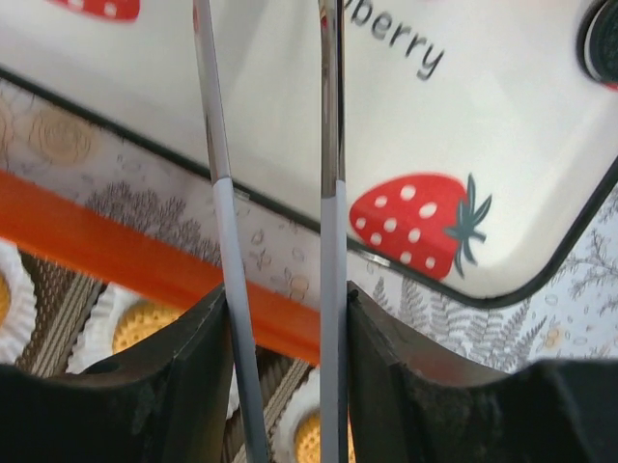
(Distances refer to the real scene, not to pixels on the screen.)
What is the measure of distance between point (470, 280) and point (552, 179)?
7.4 cm

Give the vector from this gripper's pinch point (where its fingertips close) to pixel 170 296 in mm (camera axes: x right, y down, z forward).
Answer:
(-50, 7, 21)

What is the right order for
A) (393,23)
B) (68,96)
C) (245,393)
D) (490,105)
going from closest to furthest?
1. (245,393)
2. (68,96)
3. (393,23)
4. (490,105)

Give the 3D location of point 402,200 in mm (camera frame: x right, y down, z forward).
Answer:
(51, -17, 232)

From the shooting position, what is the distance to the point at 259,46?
0.195 metres

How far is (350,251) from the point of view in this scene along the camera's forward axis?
0.780ft

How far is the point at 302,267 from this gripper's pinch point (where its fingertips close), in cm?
8.6

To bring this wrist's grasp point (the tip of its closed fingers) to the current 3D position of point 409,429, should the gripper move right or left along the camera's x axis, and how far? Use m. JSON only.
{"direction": "right", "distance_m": 0.022}

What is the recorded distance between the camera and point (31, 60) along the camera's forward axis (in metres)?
0.176

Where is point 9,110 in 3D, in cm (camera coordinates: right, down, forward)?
(-13.7, -5.5, 18.3)

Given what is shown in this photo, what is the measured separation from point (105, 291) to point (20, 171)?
7.0cm

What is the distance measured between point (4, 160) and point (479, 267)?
0.851 ft

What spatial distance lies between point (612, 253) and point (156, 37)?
0.982 ft

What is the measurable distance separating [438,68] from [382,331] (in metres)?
0.168

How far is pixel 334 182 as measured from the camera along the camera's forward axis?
13.0 centimetres

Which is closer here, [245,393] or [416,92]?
[245,393]

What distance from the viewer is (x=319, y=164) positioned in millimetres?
217

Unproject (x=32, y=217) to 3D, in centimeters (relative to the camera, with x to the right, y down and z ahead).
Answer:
(-11.0, -0.6, 16.0)

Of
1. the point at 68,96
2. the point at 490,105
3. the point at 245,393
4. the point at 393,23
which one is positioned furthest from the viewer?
the point at 490,105

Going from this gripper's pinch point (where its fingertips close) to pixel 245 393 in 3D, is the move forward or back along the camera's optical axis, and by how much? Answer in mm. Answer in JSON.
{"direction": "back", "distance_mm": 28}

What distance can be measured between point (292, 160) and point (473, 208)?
0.358 feet

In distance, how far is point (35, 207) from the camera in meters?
0.170

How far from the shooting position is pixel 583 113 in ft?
0.787

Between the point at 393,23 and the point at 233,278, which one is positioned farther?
the point at 393,23

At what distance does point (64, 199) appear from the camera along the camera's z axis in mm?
197

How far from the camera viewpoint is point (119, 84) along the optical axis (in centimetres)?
18.6

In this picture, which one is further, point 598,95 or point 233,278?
point 598,95
